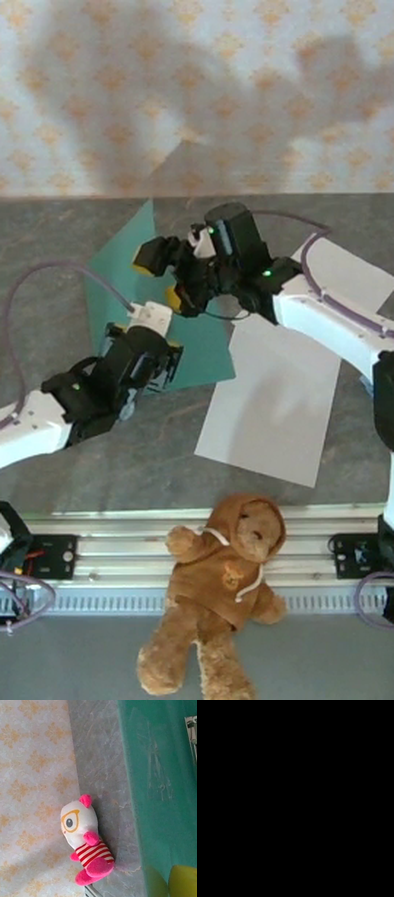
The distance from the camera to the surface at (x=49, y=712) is 58 cm.
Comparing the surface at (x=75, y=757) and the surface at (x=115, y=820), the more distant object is the surface at (x=75, y=757).
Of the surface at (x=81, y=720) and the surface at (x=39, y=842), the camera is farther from the surface at (x=39, y=842).
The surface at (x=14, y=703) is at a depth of 54 cm.
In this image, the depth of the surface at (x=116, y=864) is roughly 50 cm.
